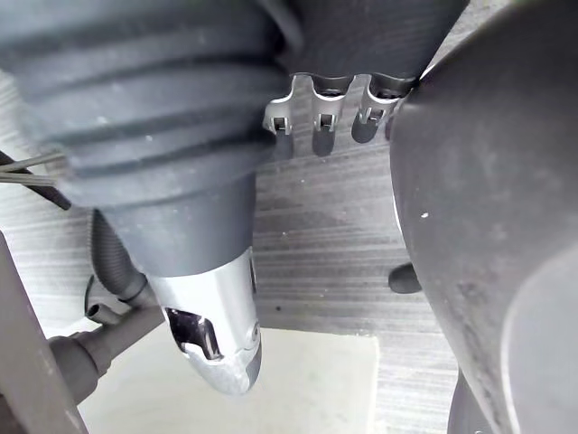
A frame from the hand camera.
The point at (69,285) has a depth from the camera of 86.2 cm.
The distance between the lens and the point at (156,287) is 6.5 cm.
From where the picture was taken, the point at (301,51) is about 7.2 cm away.
